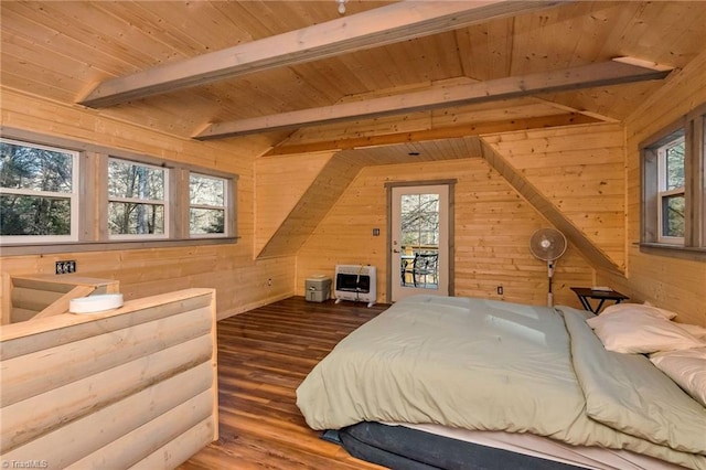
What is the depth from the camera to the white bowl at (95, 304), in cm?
151.0
